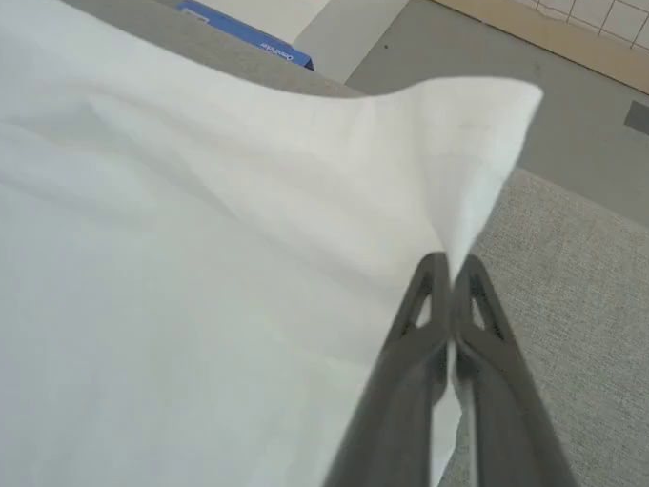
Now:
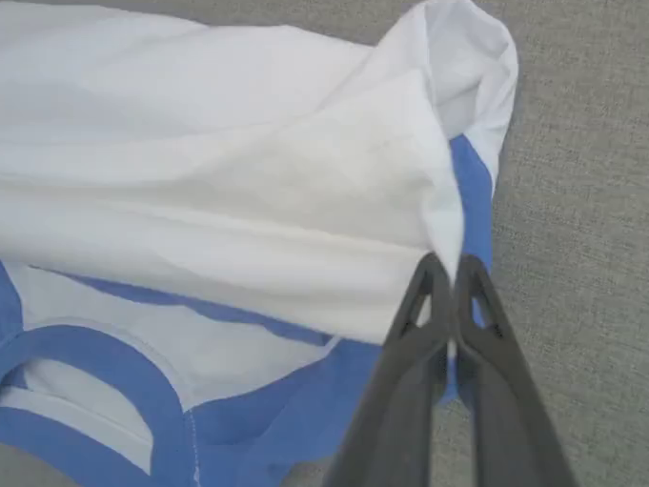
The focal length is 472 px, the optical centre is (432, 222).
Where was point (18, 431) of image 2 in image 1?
out of view
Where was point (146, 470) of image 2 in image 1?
out of view
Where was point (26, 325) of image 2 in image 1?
out of view
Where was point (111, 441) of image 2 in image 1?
out of view
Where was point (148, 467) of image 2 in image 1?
out of view
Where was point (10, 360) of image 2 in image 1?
out of view
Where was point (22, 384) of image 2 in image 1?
out of view
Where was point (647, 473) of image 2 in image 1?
out of view
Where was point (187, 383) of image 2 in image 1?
out of view
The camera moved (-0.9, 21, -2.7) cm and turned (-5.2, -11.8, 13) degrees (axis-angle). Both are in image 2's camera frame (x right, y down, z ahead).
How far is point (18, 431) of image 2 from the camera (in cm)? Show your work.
In image 1: out of view, so can't triangulate
Estimated depth ≈ 21.0 cm
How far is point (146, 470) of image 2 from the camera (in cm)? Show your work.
In image 1: out of view, so can't triangulate
Estimated depth ≈ 18.8 cm
